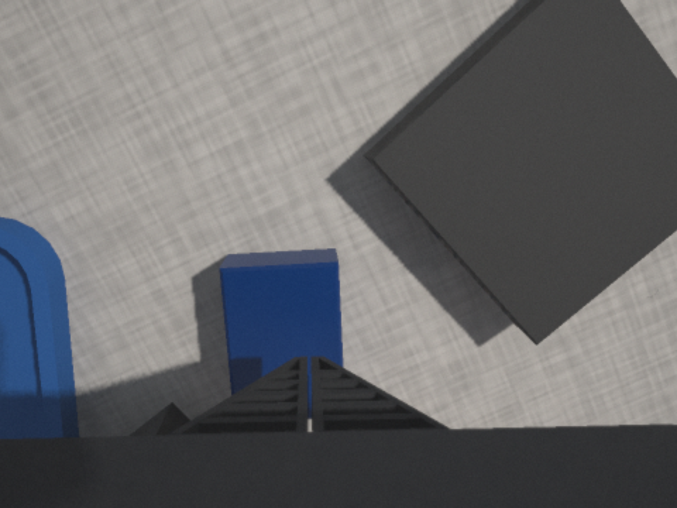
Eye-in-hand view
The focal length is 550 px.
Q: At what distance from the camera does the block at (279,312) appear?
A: The block at (279,312) sits 0.190 metres from the camera.
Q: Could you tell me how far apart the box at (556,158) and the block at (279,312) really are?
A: As the crow flies, the box at (556,158) to the block at (279,312) is 0.105 metres.
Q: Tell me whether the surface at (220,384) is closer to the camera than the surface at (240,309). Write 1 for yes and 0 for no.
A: 0
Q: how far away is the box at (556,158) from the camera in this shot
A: Seen from the camera, the box at (556,158) lies at a depth of 0.183 metres.
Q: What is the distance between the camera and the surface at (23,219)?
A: The depth of the surface at (23,219) is 0.202 metres.
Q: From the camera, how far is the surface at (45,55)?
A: The depth of the surface at (45,55) is 0.189 metres.
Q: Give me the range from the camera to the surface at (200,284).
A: In camera coordinates, the surface at (200,284) has a depth of 0.211 metres.
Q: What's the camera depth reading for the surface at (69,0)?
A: The surface at (69,0) sits 0.186 metres from the camera.
